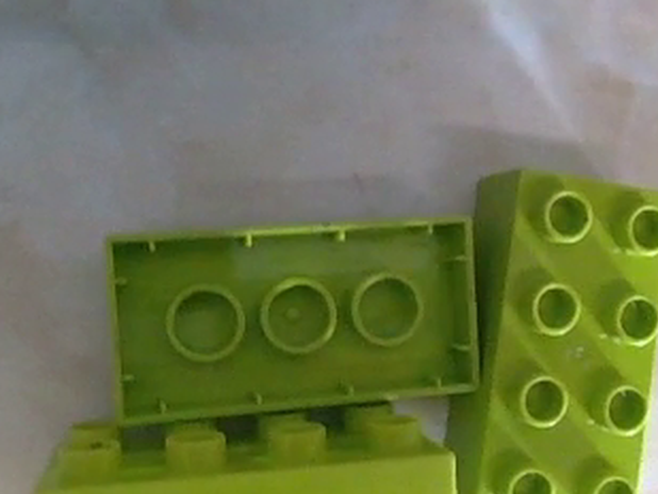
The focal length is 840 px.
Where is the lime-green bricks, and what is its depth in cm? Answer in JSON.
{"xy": [558, 354], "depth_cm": 14.8}
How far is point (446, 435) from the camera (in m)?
0.163
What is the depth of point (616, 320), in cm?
14.7
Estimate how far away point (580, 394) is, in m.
0.149
